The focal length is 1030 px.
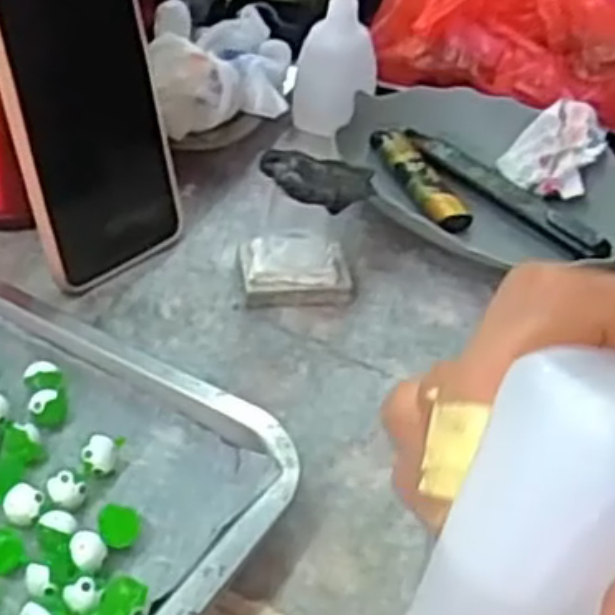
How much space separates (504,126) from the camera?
58.1cm

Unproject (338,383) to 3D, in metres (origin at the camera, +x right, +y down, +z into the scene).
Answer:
(0.013, 0.033, 0.450)

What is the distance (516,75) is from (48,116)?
258mm

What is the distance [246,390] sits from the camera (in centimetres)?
44.2

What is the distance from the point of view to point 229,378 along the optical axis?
445 millimetres

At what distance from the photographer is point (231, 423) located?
40.1 centimetres

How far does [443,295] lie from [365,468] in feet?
0.387

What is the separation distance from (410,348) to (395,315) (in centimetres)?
2.3

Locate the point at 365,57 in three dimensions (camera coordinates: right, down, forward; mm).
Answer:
(31, -137, 581)

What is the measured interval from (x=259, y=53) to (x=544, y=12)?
0.156 meters

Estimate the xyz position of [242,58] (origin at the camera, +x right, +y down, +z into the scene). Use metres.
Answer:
(-0.035, -0.133, 0.558)

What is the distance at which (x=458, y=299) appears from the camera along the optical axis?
49.8 cm

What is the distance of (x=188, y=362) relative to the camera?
1.477ft

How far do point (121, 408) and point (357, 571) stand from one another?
114mm

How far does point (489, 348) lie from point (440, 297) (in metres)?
0.336

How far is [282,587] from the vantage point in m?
0.370

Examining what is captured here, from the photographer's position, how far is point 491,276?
0.511 metres

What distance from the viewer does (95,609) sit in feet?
1.109
